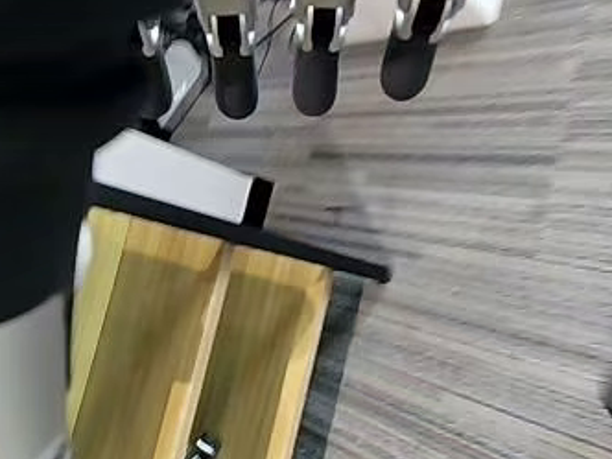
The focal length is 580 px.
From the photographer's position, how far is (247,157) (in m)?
1.041

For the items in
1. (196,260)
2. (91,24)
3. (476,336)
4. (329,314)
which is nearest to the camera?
(91,24)

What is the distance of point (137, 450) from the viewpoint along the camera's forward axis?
62.7 centimetres

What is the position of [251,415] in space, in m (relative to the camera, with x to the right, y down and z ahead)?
(-0.073, 0.248, 0.766)

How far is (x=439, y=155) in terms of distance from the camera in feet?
2.608

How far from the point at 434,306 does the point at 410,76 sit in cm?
60.5

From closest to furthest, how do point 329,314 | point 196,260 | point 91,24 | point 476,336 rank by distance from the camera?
1. point 91,24
2. point 196,260
3. point 476,336
4. point 329,314

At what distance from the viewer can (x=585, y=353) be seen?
0.649m

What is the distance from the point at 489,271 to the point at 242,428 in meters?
0.370

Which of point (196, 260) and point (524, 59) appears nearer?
point (196, 260)

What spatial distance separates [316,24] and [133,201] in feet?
1.235

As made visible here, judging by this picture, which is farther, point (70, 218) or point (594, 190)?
point (594, 190)

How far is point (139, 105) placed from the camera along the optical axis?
6.1cm

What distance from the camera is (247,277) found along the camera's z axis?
2.668ft

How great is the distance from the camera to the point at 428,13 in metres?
0.153

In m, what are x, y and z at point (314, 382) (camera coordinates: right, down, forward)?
(0.010, 0.222, 0.850)

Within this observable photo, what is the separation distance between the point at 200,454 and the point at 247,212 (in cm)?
40.3

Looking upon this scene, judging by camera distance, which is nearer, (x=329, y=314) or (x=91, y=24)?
(x=91, y=24)

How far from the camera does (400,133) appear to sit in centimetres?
84.1

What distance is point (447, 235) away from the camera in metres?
0.767

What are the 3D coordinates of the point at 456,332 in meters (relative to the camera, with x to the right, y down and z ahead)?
(0.175, 0.124, 0.735)

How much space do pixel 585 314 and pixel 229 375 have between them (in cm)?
42.9

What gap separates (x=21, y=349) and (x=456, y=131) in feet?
2.541
